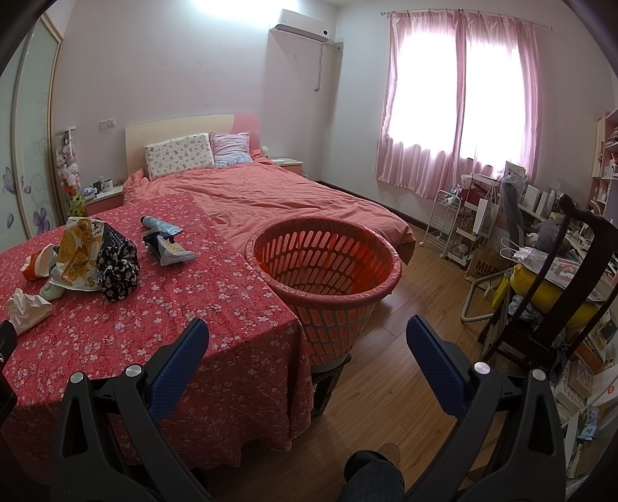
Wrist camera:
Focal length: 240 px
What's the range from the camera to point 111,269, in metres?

0.21 metres

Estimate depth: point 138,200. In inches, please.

49 inches

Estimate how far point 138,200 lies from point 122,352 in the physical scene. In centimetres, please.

151 centimetres

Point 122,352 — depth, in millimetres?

168 millimetres

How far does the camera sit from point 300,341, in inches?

10 inches

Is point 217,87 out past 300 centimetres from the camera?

Nope

